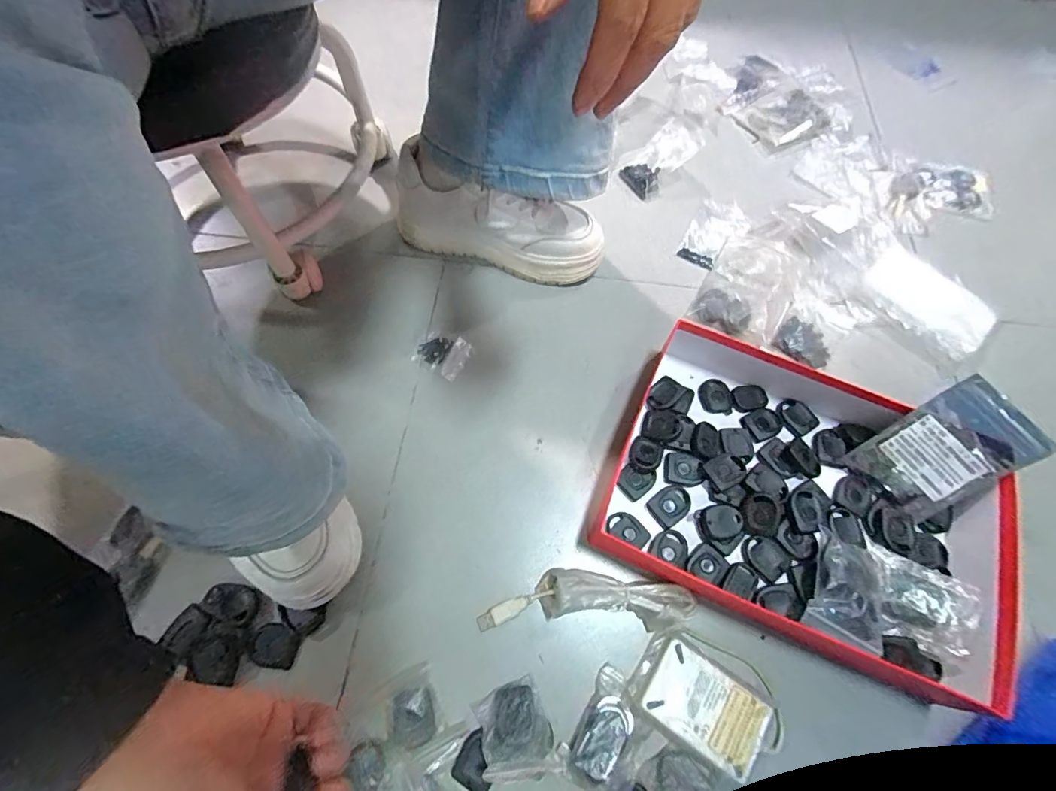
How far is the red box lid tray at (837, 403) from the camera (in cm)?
41.7
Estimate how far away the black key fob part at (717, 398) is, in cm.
48.4
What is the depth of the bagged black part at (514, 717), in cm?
35.6
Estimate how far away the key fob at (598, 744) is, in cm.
35.7
